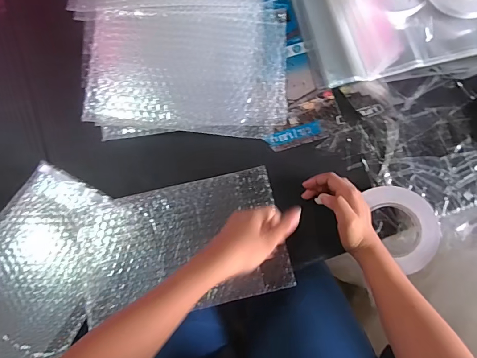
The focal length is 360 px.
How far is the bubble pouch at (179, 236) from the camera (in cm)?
53.2
